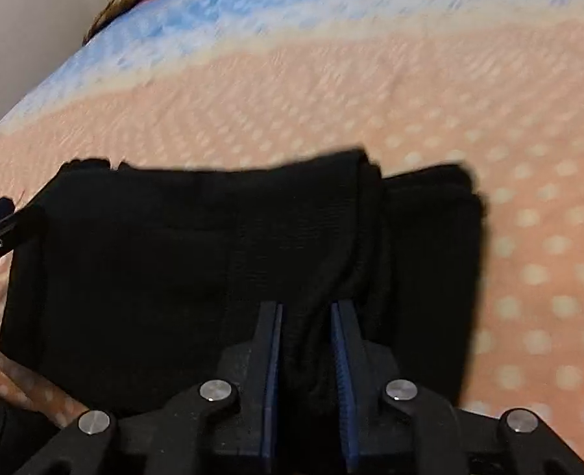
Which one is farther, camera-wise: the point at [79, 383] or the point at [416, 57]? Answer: point at [416, 57]
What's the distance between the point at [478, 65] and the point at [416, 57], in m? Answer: 0.06
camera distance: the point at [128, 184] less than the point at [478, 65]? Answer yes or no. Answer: yes
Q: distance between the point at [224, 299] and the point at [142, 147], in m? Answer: 0.23
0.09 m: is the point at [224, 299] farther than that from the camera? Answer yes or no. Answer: yes
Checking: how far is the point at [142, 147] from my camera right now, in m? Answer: 0.34
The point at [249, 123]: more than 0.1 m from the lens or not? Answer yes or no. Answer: yes
